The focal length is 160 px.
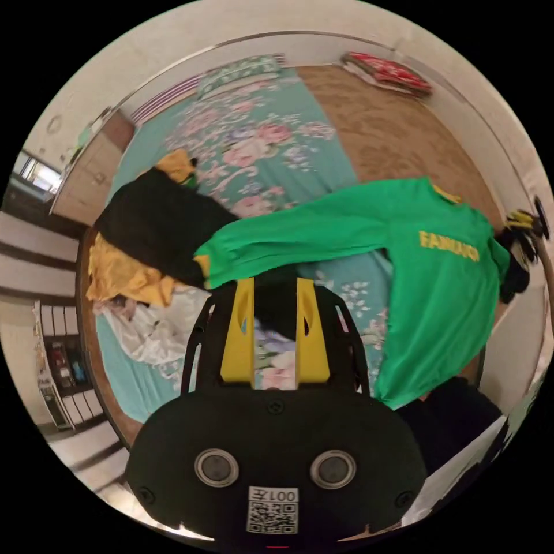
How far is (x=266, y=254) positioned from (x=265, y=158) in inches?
13.91

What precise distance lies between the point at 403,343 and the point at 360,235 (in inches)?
11.94

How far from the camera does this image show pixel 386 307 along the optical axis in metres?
0.360

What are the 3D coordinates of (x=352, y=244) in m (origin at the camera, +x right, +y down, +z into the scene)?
(0.174, -0.088, 0.361)

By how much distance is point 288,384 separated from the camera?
0.370 meters

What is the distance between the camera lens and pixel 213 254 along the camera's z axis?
1.209 feet

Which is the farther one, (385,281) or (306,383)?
(385,281)

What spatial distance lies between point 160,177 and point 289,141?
48.4 centimetres

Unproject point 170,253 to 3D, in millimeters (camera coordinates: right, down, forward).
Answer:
(-316, -81, 399)

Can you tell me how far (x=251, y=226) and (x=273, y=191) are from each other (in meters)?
0.156

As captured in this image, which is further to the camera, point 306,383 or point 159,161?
point 159,161

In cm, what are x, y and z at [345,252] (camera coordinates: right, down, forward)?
(15.6, -7.0, 36.6)

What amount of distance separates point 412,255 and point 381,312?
18.8 centimetres

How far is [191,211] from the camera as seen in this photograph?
15.94 inches

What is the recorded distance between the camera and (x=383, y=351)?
34.7 centimetres

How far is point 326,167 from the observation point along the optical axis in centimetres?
41.5

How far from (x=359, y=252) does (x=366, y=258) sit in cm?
3.3

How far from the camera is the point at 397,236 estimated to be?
0.369m

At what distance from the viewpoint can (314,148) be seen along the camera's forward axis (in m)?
0.425

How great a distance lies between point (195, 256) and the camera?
0.388m

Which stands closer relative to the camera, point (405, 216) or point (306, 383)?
point (306, 383)
